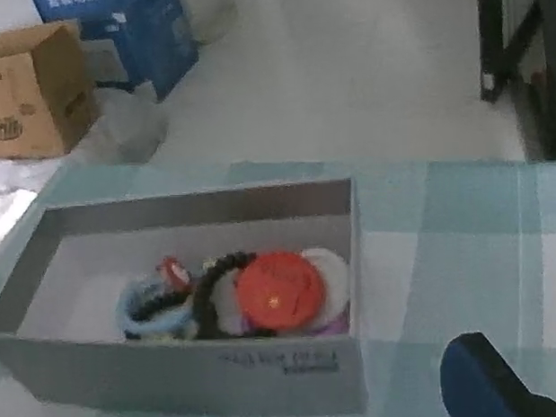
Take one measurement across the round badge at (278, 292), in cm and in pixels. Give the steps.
True size ≈ 4.4 cm
Edges: (236, 292), (325, 292)
Size in the image = 325 - 236 = 89 px
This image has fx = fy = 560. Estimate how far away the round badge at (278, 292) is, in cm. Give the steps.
Depth = focal length · true size / size in the image = 560 · 4.4 / 89 = 27.7 cm
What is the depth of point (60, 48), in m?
1.025
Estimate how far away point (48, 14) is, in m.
1.322
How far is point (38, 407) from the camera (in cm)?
28.0
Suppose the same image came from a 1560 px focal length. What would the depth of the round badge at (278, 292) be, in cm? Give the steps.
Depth = focal length · true size / size in the image = 1560 · 4.4 / 89 = 77.1 cm
